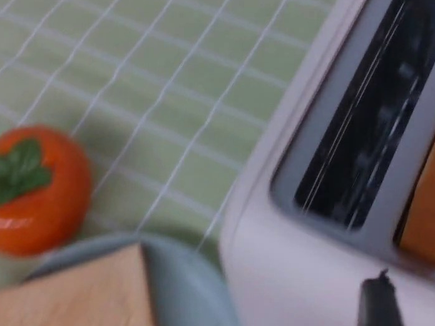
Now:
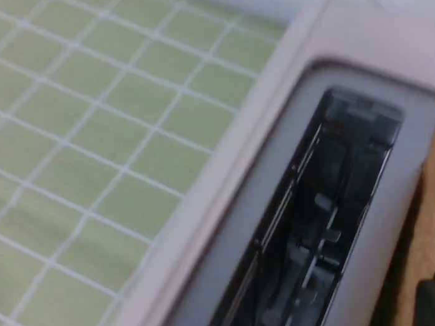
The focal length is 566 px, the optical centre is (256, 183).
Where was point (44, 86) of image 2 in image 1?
[174, 3]
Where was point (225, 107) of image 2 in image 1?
[321, 6]
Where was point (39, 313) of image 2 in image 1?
[186, 182]
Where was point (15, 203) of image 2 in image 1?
[161, 100]
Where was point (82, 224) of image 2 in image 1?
[212, 114]
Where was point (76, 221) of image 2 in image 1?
[207, 112]
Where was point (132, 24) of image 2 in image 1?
out of view
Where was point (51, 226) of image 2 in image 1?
[189, 117]
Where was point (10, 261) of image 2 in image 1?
[161, 145]
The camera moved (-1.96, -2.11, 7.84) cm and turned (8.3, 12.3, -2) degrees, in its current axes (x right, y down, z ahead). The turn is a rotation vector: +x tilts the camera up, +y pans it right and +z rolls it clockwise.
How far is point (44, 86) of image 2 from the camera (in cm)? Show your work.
In image 1: (174, 3)
Lens distortion: small
Without the rotation = (174, 3) rotated by (-8.3, -12.3, 2) degrees = (54, 78)
Disparity in x = 54 - 44 = 10 px
Pixels from centre = 54 - 256 = -202 px
Depth = (focal length * move right - pixels from centre * move ahead) / disparity = (566 * (-1.96) - (-202) * 7.84) / 10 = (-1109.36 - (-1583.68)) / 10 = 474.32 / 10 = 47.4 cm
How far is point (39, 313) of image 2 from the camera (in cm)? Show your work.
In image 1: (186, 182)
Lens distortion: small
Without the rotation = (186, 182) rotated by (-8.3, -12.3, 2) degrees = (54, 262)
Disparity in y = 262 - 313 = -51 px
Pixels from centre = 262 - 183 = 79 px
Depth = (focal length * move down - pixels from centre * move ahead) / disparity = (566 * (-2.11) - 79 * 7.84) / (-51) = (-1194.26 - 619.36) / (-51) = -1813.62 / (-51) = 35.6 cm
